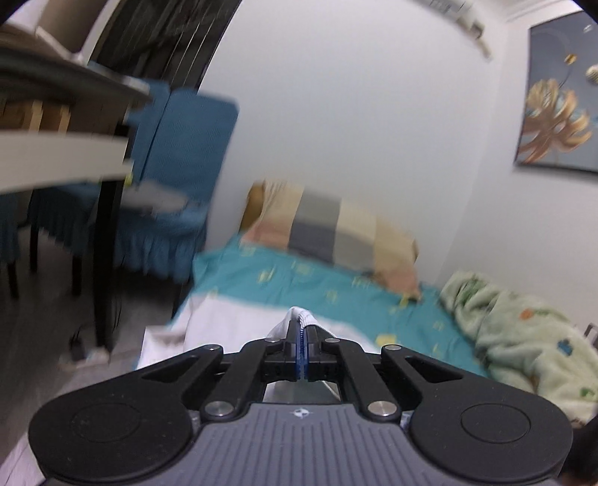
Operator: closer one? the point at (504, 109) / the point at (542, 280)
Robot: The point at (542, 280).
Operator: Give the pixel coordinates of the teal bedsheet.
Robot: (336, 288)
Operator: Where in the image do you see a blue covered chair, and how far from the camera (in inches)?
Robot: (179, 180), 47.2 in
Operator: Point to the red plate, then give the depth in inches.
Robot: Not in the image.
Operator: depth of the point at (515, 169) relative to the point at (146, 373), how much more
Robot: Approx. 38.1 in.
